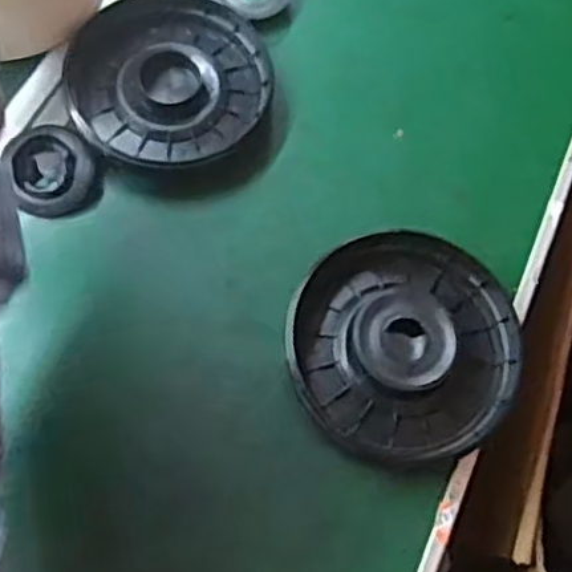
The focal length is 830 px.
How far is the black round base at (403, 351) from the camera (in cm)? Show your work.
Opposite edges: (403, 230), (403, 472)
Physical span ~ 15.0 cm
Apparent span = 472 - 230 = 242 px
Depth = focal length * physical span / apparent span = 830 * 15.0 / 242 = 51.4 cm
